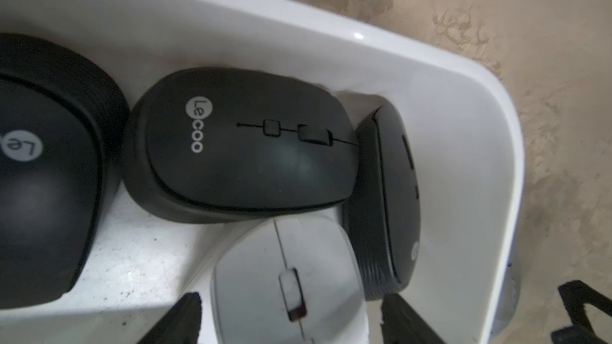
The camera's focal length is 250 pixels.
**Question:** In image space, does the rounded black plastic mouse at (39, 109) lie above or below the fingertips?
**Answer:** Above

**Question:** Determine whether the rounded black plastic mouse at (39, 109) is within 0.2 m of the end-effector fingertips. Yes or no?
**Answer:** Yes

